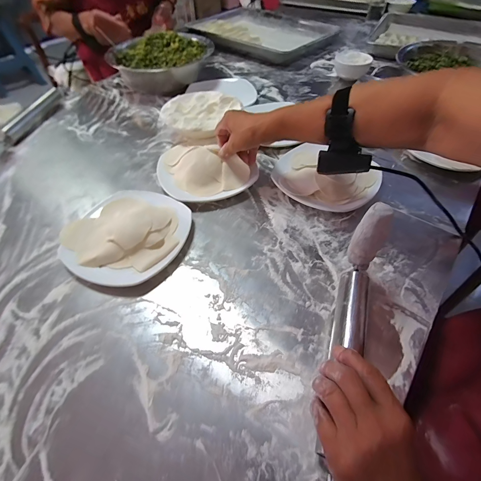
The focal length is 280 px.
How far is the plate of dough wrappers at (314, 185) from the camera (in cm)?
51.4
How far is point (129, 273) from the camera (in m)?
0.431
